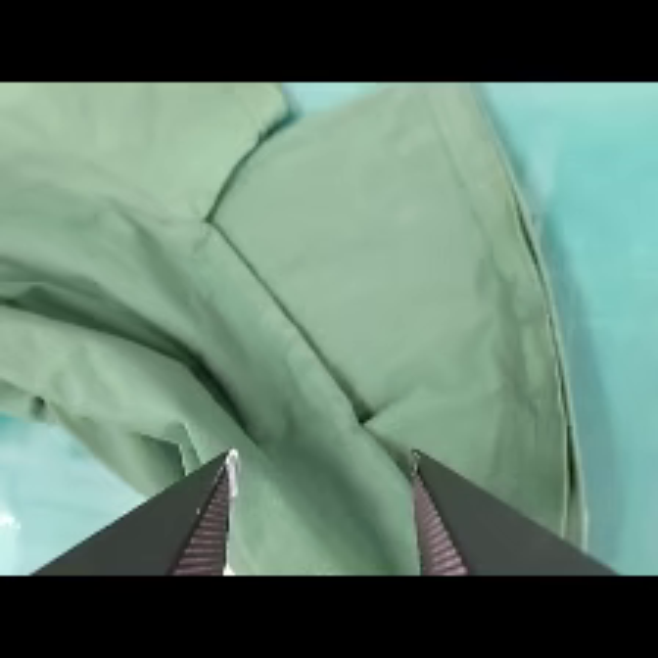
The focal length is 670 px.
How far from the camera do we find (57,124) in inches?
15.73

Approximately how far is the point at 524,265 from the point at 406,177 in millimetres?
73

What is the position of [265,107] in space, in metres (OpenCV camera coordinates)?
(-0.010, -0.139, 0.362)

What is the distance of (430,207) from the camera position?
333 mm

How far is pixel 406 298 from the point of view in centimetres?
33.2

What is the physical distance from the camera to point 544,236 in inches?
12.53

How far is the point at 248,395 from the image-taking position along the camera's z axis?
352mm

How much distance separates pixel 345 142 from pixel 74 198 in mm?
160

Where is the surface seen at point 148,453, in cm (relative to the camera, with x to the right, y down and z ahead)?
(-7.4, 4.8, 36.3)

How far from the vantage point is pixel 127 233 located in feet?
1.241

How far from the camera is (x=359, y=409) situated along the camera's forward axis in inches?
13.21

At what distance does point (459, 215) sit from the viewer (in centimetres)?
32.9

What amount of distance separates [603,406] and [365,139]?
0.174 meters

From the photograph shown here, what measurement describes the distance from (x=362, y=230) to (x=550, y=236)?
8.9cm

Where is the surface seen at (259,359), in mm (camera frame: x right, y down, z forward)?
(-13, -3, 351)

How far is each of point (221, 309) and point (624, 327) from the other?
0.195 m

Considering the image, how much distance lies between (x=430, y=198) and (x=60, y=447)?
0.243 meters

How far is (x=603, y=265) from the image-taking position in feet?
1.015
